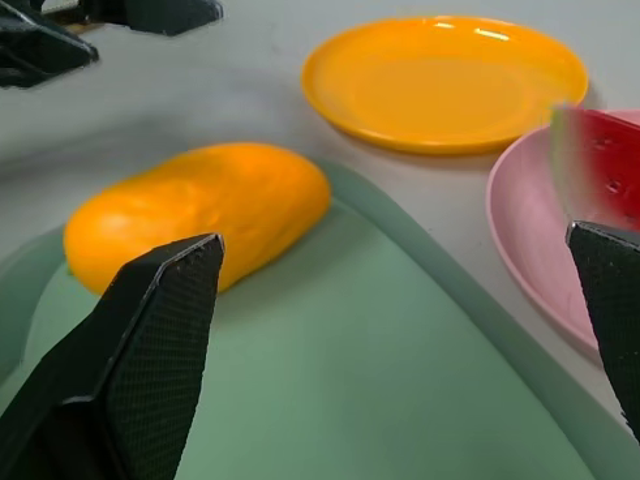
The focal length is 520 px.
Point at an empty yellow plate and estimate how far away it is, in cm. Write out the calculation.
Pixel: (447, 78)
Edge pixels: (301, 86), (588, 86)
Size in pixels = 588 − 301 = 287 px
Actual size ≈ 18.9 cm
Depth = focal length × actual size ÷ size in pixels = 520 × 18.9 ÷ 287 = 34.2 cm
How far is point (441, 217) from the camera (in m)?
0.26
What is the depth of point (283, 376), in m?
0.19
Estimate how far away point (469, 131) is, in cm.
32.3
